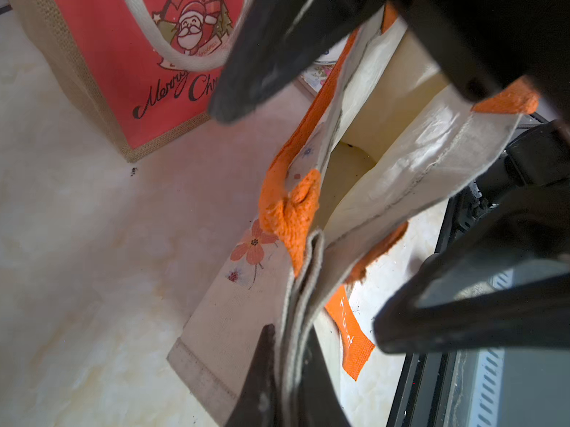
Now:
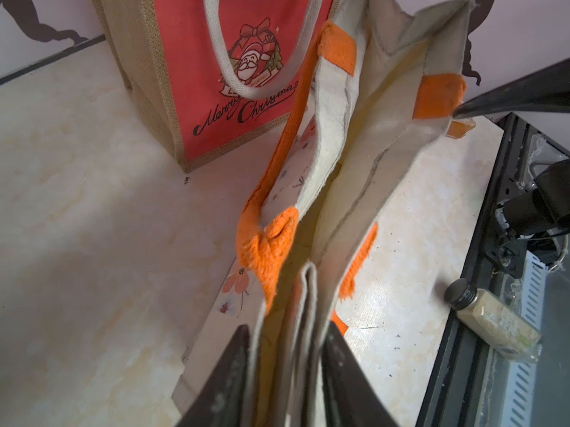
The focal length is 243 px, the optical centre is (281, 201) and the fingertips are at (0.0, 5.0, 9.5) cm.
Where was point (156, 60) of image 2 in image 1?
[50, 23]
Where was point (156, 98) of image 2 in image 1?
[72, 74]
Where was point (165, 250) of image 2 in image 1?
[112, 253]
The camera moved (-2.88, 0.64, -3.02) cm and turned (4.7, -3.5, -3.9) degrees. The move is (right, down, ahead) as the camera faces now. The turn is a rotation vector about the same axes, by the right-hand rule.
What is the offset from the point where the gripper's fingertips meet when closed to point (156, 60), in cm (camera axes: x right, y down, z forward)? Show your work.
Match in image 1: (50, 23)
Lens distortion: small
Corrected for the turn = (50, 23) rotated by (-4.7, 3.5, 3.9) degrees = (98, 47)
Shift in x = 98 - 156 = -58 px
Pixels from centre = 98 - 281 = -183 px
Depth = (focal length · move right - pixels from centre · move ahead) / shift = (243 · (-2.88) - (-183) · (-3.02)) / (-58) = (-699.84 - 552.66) / (-58) = -1252.5 / (-58) = 21.6 cm
Right of the camera ≈ -11.2 cm
Down from the camera ≈ -11.7 cm
From the fingertips = (right, down, depth) - fingertips = (-11.2, -11.7, 21.6) - (0.0, 5.0, 9.5) = (-11.2, -16.7, 12.1) cm
Would the fingertips close on that exact spot? no
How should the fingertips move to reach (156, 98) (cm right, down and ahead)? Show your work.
Match in image 1: (72, 74)
Lens distortion: small
Corrected for the turn = (72, 74) rotated by (-4.7, 3.5, 3.9) degrees = (111, 91)
Shift in x = 111 - 156 = -45 px
Pixels from centre = 111 - 281 = -170 px
Depth = (focal length · move right - pixels from centre · move ahead) / shift = (243 · (-2.88) - (-170) · (-3.02)) / (-45) = (-699.84 - 513.4) / (-45) = -1213.24 / (-45) = 27.0 cm
Right of the camera ≈ -14.0 cm
Down from the camera ≈ -10.7 cm
From the fingertips = (right, down, depth) - fingertips = (-14.0, -10.7, 27.0) - (0.0, 5.0, 9.5) = (-14.0, -15.7, 17.5) cm
Would the fingertips close on that exact spot? no
